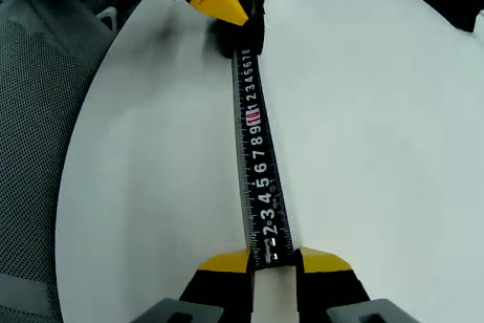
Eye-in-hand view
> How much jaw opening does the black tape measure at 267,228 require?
0.9 inches
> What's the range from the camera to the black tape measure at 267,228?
4.7 inches
